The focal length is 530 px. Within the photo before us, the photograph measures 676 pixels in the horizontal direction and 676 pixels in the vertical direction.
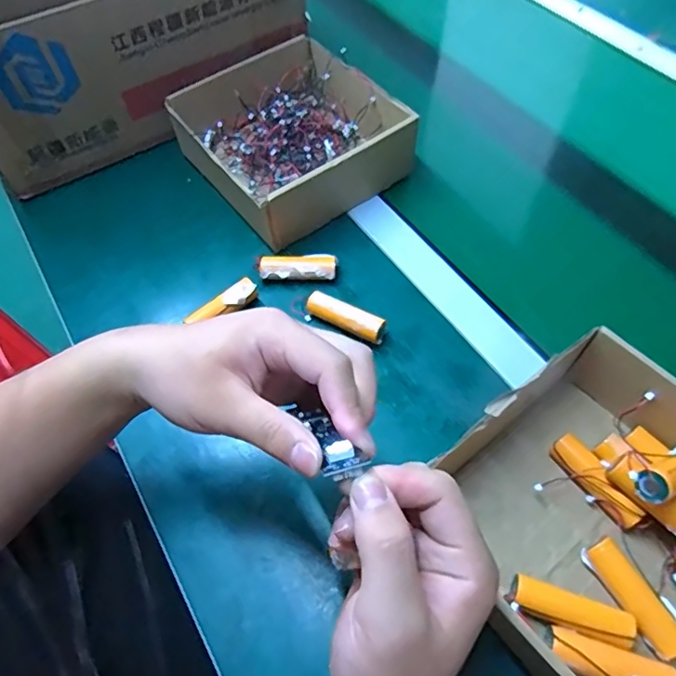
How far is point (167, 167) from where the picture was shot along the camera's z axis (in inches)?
25.39

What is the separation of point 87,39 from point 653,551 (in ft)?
2.055

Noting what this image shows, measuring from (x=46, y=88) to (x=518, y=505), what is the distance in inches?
22.16

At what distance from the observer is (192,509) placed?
406 millimetres

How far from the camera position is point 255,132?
587 millimetres

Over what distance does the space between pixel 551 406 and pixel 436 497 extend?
0.215 meters

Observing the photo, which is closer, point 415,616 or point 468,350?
point 415,616

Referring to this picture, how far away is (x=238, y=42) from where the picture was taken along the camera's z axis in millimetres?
583

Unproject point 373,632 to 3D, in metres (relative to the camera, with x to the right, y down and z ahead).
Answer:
(0.014, 0.121, 0.219)

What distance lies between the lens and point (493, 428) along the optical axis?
1.377 feet

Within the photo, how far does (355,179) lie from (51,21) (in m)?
0.304

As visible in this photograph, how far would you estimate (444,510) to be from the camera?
0.248 metres

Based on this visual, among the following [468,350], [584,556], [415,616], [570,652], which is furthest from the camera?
[468,350]

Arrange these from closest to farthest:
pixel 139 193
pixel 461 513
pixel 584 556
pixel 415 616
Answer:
1. pixel 415 616
2. pixel 461 513
3. pixel 584 556
4. pixel 139 193

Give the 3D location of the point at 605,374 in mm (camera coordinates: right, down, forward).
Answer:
(200, 27, 405)

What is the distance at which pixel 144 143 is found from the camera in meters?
0.609

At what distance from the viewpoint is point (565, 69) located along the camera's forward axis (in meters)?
0.932

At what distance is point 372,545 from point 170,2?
0.529 meters

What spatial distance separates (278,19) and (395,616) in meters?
0.604

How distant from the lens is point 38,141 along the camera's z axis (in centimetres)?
54.2

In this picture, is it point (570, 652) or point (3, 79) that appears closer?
point (570, 652)

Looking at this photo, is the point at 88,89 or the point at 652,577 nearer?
the point at 652,577

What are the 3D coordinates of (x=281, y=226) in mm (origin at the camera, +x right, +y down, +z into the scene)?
(-55, -107, 506)
